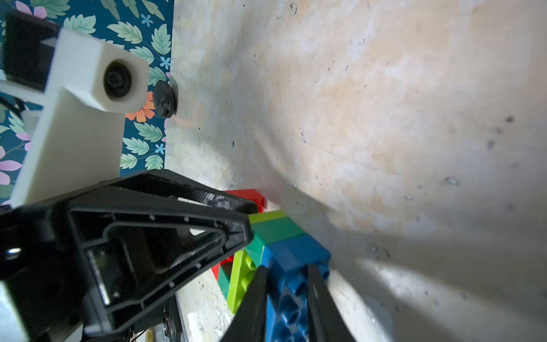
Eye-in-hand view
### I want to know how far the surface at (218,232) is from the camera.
Around 0.109 m

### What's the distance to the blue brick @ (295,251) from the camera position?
Around 0.097 m

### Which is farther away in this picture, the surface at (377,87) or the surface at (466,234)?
The surface at (377,87)

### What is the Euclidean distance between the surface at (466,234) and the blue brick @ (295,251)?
Around 0.066 m

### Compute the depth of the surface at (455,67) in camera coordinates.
Around 0.063 m

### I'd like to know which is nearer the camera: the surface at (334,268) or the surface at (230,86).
The surface at (334,268)

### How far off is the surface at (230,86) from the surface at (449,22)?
Around 0.180 m

